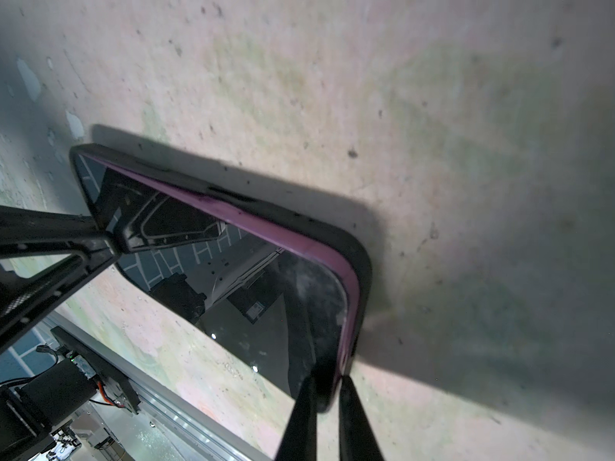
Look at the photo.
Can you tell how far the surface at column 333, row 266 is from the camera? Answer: 7.1 cm.
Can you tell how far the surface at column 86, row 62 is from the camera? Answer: 11.5 cm.
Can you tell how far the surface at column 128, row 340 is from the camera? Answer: 26.1 cm.
